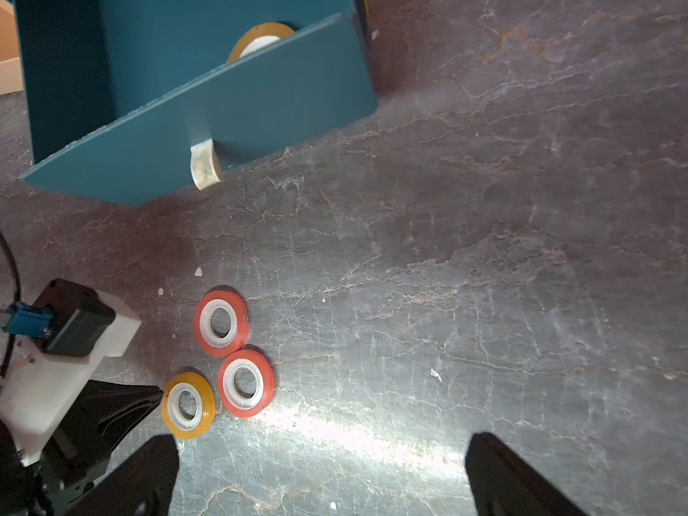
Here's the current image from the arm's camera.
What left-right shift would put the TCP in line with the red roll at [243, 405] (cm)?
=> left: 6.4
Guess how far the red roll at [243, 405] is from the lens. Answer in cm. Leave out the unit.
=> 26.9
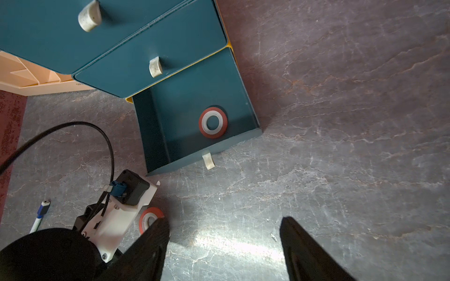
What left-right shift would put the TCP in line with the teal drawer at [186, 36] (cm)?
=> left: 4.3
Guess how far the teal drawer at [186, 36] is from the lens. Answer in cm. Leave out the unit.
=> 18.4
